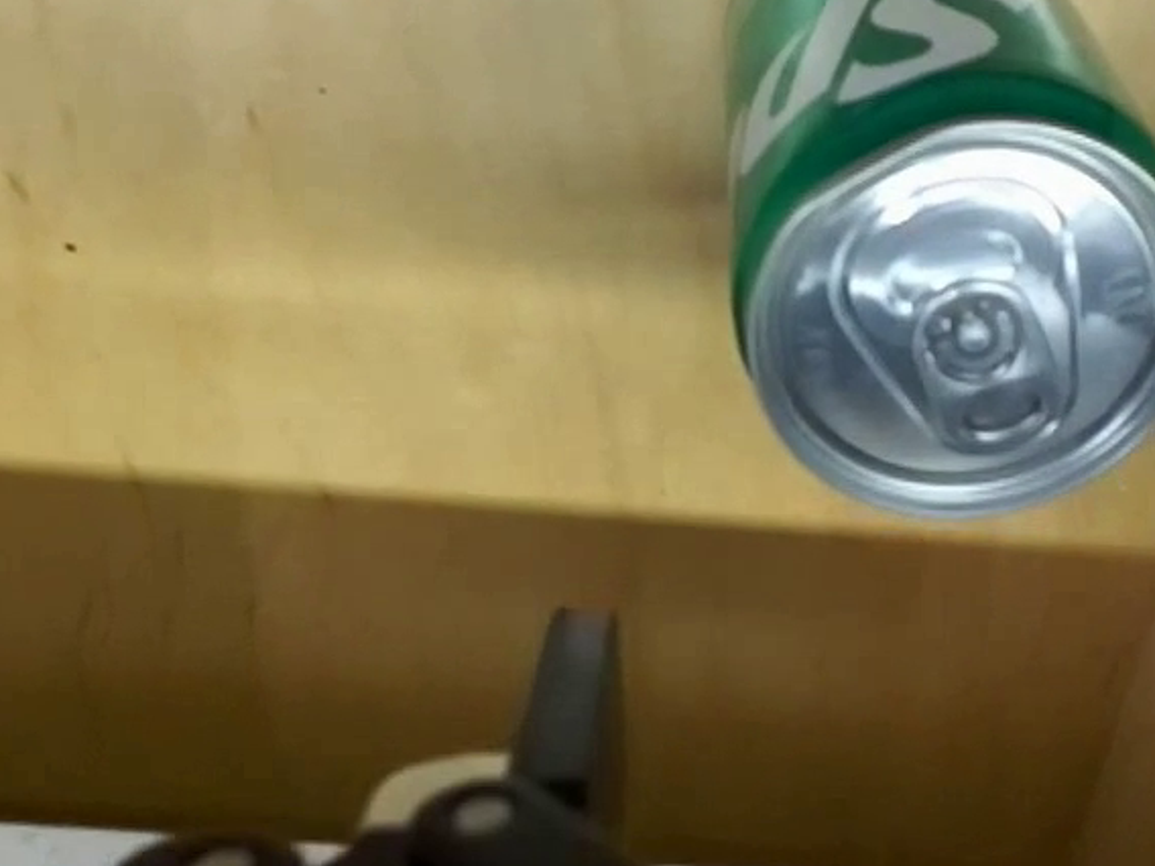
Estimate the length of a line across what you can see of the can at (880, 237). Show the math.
True size: about 5.2 cm
Opposite edges: (735, 330), (1116, 89)
Apparent size = sqrt((1116 - 735)^2 + (330 - 89)^2) = 451 px
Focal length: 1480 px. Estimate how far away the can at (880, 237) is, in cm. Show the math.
Depth = focal length * true size / apparent size = 1480 * 5.2 / 451 = 17.1 cm
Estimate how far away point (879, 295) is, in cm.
17.3
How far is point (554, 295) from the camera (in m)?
0.290
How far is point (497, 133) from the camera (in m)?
0.271
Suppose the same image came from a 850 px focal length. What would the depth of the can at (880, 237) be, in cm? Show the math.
Depth = focal length * true size / apparent size = 850 * 5.2 / 451 = 9.8 cm
